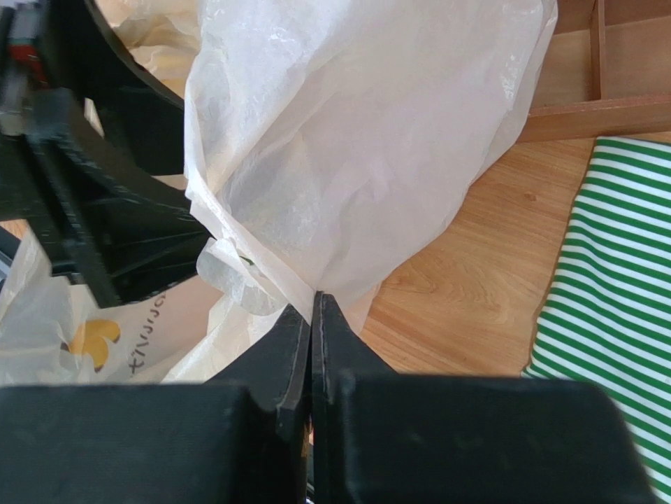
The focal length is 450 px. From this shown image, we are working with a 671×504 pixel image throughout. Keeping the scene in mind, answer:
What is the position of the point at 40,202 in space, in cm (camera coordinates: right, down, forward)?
(-10.8, -1.8, 15.8)

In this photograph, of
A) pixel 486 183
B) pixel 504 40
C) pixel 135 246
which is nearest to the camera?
pixel 504 40

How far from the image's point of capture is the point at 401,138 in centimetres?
15.0

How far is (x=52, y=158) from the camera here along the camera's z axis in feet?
0.461

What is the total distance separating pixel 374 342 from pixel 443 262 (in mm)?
89

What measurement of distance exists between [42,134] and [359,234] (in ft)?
0.340

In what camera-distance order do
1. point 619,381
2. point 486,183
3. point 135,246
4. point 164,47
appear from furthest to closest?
point 486,183 > point 619,381 > point 164,47 > point 135,246

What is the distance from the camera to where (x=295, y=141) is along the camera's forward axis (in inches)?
5.39

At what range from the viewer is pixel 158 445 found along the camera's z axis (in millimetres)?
30

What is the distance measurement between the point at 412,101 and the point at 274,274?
0.244 ft

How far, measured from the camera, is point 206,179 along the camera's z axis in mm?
127

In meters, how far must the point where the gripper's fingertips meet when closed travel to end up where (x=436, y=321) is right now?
0.242

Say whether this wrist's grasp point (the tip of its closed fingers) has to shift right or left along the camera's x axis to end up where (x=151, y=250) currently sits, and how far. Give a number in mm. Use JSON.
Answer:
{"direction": "left", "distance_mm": 71}

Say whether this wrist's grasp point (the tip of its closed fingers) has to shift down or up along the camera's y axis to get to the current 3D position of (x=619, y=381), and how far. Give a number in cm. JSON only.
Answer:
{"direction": "down", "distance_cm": 6.9}

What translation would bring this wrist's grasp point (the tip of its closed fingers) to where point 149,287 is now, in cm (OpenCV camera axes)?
(-7.7, 0.0, 5.4)

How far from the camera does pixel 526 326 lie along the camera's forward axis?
34.5 centimetres

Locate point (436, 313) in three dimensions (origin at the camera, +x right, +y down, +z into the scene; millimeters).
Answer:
(82, 50, 371)

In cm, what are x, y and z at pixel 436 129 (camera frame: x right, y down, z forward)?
(3.4, -4.1, 15.4)

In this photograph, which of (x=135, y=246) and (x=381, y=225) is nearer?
(x=381, y=225)

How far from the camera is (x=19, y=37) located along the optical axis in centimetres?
14.9

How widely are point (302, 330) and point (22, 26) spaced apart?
0.492 ft

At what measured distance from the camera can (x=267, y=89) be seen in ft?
0.420

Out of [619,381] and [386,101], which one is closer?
[386,101]

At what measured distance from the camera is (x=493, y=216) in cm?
36.7

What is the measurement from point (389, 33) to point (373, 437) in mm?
133

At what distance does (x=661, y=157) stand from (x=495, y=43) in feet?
0.787

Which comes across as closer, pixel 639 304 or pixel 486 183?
pixel 639 304
